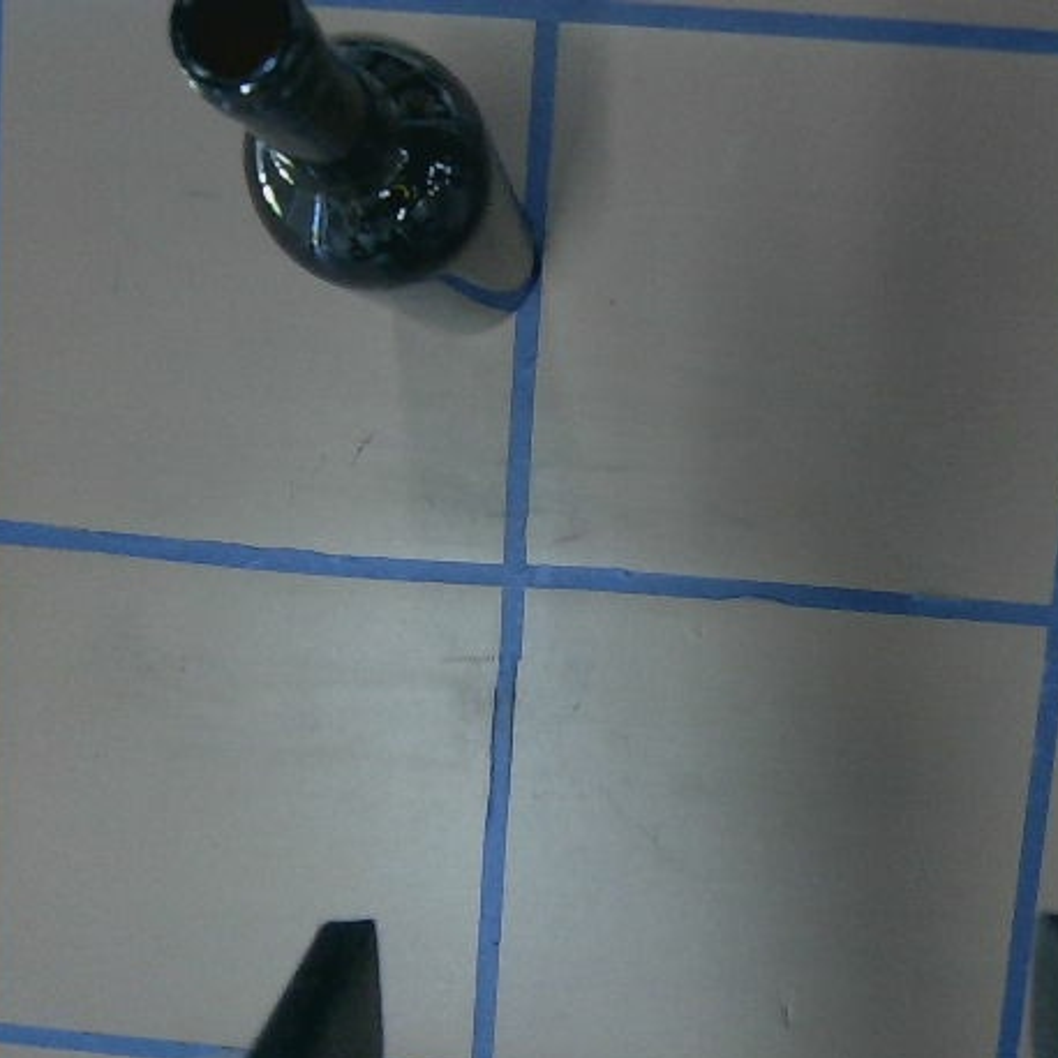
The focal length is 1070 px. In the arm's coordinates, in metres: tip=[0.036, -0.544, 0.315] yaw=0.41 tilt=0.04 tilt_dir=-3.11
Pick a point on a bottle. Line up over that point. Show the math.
Bottle: at (375, 179)
Going straight down, the gripper lands at: (670, 622)
Gap right in the picture ≈ -0.078 m
Gap up in the picture ≈ 0.145 m
Picture right, in the arm's axes = (cos(yaw), sin(yaw)) = (cos(0.41), sin(0.41)) = (0.917, 0.399)
Picture up, in the arm's axes = (-sin(yaw), cos(yaw)) = (-0.399, 0.917)
Move = gap right × picture right + gap up × picture up = -0.078 × (0.917, 0.399) + 0.145 × (-0.399, 0.917) = (-0.129, 0.102) m
Target = tip + move = (0.036, -0.544) + (-0.129, 0.102) = (-0.093, -0.442) m
Distance to move = √((-0.129)² + 0.102²) = 0.164 m
Already lined up (within 0.02 m)? 0.164 ≥ 0.02, so no
